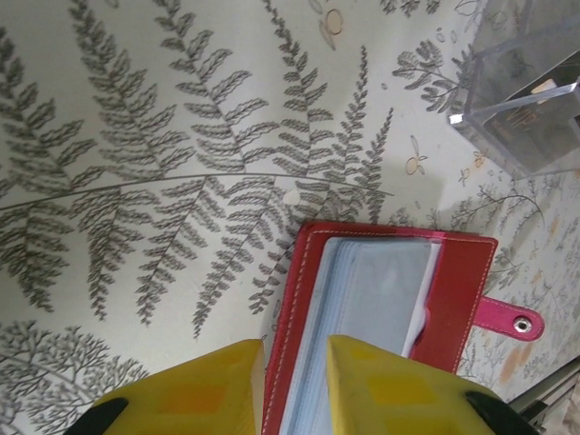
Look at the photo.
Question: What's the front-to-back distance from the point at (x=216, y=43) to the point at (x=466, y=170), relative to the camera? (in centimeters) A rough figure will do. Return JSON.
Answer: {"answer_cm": 10}

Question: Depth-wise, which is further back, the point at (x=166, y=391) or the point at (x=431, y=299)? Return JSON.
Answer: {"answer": "point at (x=431, y=299)"}

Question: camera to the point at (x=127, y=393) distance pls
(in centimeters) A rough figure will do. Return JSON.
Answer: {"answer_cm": 7}

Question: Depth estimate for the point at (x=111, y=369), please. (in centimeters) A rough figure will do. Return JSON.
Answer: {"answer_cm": 10}

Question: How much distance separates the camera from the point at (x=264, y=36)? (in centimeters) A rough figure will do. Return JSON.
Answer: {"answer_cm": 11}

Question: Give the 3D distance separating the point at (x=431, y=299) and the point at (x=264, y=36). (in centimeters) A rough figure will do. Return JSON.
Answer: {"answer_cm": 16}

